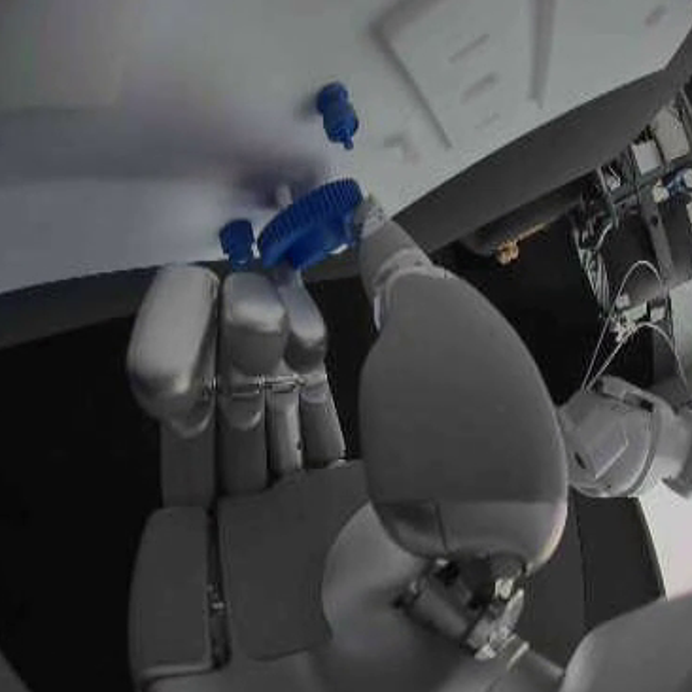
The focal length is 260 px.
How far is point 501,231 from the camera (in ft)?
3.367

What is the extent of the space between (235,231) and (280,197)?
32 millimetres

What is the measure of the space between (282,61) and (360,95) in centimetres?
3.8

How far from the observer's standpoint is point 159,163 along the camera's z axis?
0.236 ft

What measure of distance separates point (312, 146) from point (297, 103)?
28mm

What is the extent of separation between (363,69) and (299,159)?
0.050 meters

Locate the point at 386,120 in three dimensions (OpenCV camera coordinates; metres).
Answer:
(0.020, -0.088, 0.103)

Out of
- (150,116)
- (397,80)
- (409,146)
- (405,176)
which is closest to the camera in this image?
(150,116)

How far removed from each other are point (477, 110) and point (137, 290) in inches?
9.95

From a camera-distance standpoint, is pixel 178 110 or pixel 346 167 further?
pixel 346 167

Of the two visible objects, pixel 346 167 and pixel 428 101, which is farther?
pixel 346 167

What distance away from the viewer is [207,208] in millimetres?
114

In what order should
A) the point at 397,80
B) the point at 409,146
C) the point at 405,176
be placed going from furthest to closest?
1. the point at 405,176
2. the point at 409,146
3. the point at 397,80

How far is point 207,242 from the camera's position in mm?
144

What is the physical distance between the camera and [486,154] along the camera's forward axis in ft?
0.553

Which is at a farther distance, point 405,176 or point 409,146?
point 405,176

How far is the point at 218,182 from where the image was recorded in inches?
3.93

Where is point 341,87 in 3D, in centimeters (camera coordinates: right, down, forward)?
(-0.2, -7.7, 7.5)

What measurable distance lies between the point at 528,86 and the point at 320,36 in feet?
0.396

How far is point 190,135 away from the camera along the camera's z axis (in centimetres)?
6.9

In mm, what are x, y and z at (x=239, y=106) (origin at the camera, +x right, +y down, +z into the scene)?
(-38, -66, 68)

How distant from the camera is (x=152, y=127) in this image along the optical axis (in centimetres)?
5.7

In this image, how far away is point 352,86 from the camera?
3.06 inches
